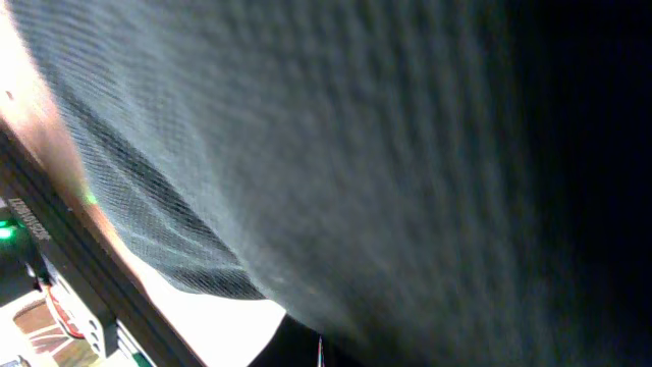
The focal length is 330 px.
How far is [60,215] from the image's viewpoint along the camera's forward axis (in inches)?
9.71

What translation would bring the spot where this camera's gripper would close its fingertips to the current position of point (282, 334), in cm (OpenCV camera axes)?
(-0.8, -0.5, -3.0)

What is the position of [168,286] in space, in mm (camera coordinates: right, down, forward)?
(-91, 62, 193)

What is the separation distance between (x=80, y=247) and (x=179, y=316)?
102mm

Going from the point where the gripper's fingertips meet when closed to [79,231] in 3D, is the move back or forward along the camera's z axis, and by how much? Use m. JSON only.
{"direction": "forward", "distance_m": 0.149}

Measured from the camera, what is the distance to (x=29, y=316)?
0.805 ft

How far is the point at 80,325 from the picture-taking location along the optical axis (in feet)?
0.775

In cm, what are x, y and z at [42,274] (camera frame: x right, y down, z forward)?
(-20.3, 6.7, 23.6)

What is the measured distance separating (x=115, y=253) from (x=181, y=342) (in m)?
0.076

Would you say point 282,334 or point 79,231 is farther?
point 79,231

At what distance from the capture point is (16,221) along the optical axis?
239mm

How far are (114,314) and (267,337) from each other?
13.3 cm

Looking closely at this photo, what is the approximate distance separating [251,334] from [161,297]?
83 millimetres

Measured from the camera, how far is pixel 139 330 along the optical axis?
216 mm

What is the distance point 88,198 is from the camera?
0.215m

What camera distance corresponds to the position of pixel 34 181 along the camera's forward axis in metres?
0.257

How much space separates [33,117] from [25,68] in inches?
1.53

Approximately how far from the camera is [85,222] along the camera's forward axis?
0.241 metres

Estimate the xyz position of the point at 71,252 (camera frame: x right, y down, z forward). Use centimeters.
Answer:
(-17.8, 5.0, 23.2)

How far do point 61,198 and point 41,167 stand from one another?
0.089ft

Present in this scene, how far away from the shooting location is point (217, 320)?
6.76 inches
